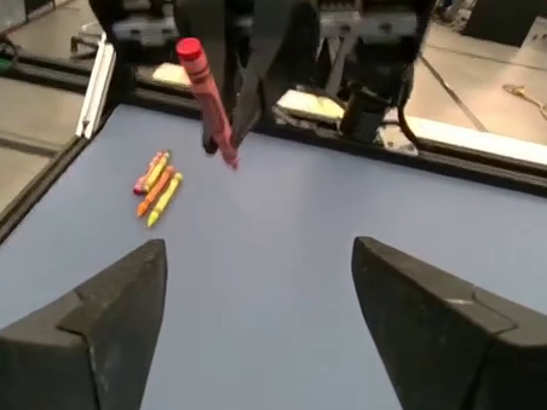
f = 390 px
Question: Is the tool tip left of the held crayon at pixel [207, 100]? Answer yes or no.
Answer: no

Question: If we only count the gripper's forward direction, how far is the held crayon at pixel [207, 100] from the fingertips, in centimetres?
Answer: 4.2 centimetres

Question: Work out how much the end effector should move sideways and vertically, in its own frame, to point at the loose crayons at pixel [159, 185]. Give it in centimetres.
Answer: 7.9 centimetres to the left and 8.8 centimetres down

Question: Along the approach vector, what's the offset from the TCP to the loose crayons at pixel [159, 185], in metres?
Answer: 0.313 metres

